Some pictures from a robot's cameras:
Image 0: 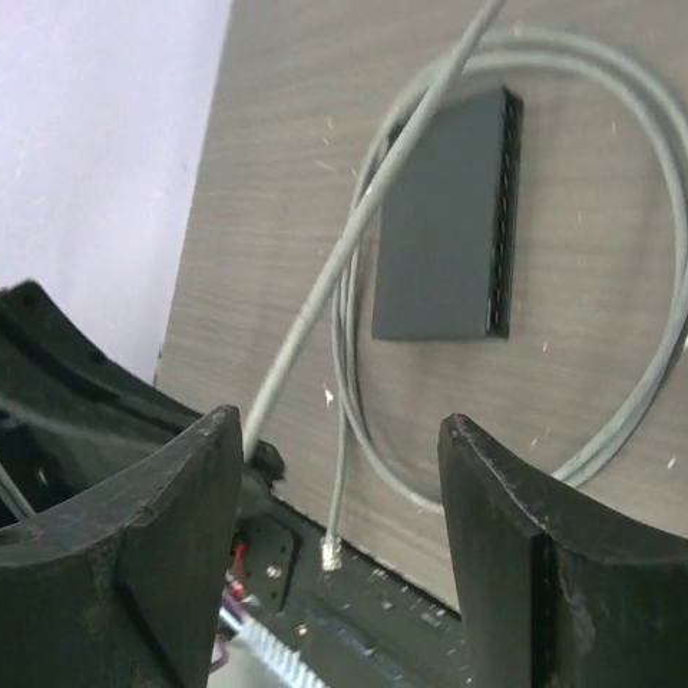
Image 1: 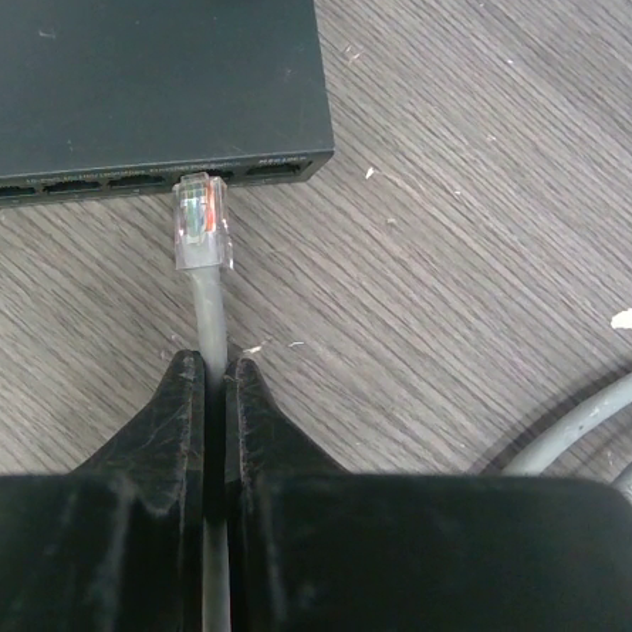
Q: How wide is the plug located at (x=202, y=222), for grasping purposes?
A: 1.1 centimetres
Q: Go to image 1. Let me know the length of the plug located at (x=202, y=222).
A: 2.0 centimetres
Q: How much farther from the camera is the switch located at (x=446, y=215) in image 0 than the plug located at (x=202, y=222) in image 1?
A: 27.4 centimetres
